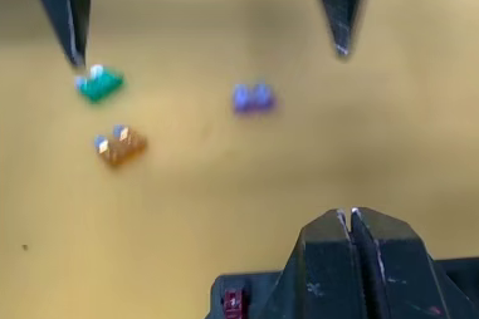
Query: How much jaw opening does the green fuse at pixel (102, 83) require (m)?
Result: 0.017
